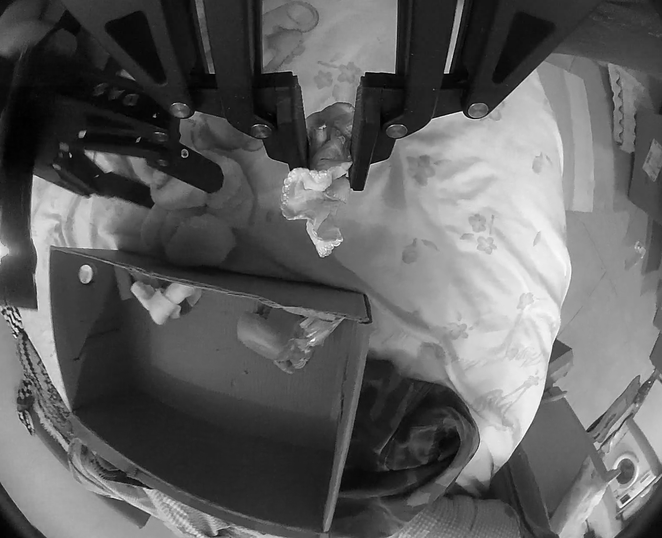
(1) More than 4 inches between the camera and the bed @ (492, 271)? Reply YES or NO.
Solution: YES
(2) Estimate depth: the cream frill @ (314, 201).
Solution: Roughly 4.3 inches
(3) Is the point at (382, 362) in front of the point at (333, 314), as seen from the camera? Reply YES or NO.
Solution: NO
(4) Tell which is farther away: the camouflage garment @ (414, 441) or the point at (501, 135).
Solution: The camouflage garment @ (414, 441)
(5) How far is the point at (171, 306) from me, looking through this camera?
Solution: Roughly 8.3 inches
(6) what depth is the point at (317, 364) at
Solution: Roughly 8.9 inches
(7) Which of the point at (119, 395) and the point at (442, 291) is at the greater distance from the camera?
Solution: The point at (119, 395)
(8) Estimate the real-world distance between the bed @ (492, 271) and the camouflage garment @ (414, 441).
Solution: Roughly 6.5 inches
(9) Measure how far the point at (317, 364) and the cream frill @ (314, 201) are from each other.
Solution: Roughly 6.3 inches
